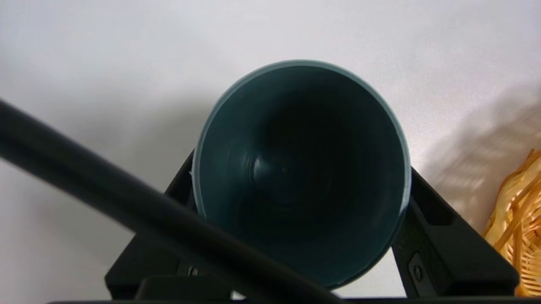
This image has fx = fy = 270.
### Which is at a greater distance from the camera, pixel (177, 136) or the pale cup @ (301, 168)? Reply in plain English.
Between the pale cup @ (301, 168) and pixel (177, 136), the one that lies farther from the camera is pixel (177, 136).

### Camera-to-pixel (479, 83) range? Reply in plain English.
Measured from the camera, pixel (479, 83) is 19.3 centimeters away.

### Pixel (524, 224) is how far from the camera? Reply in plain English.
The z-distance from the camera to pixel (524, 224) is 18.2 centimeters.

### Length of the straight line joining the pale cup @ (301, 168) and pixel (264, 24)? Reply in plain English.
The 3D distance between the pale cup @ (301, 168) and pixel (264, 24) comes to 11.1 centimeters.

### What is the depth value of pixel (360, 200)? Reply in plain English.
Pixel (360, 200) lies at roughly 11.2 centimeters from the camera.

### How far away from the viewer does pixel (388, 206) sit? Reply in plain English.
The camera is separated from pixel (388, 206) by 9.2 centimeters.

